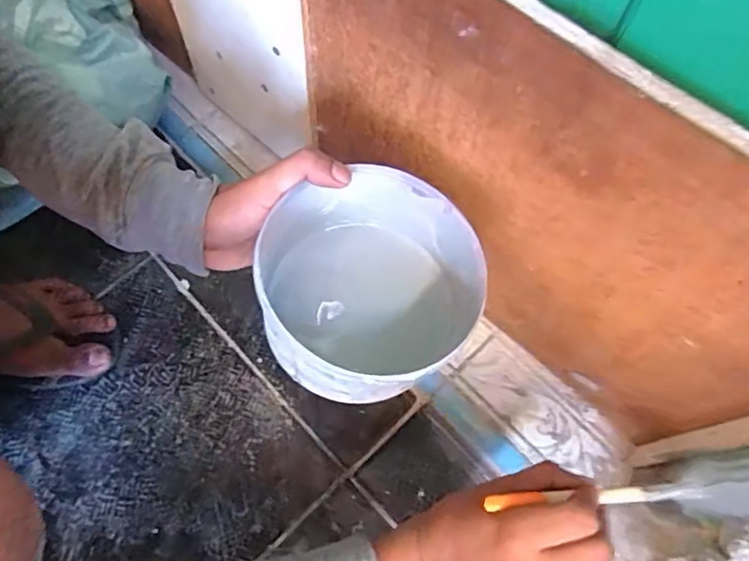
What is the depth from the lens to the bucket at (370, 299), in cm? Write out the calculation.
Edge pixels: (367, 164), (367, 405)
Actual size across the view ~ 16.1 cm
Size in the image = 405 - 164 = 241 px
Focal length ~ 560 px
Depth = focal length * actual size / size in the image = 560 * 16.1 / 241 = 37.4 cm
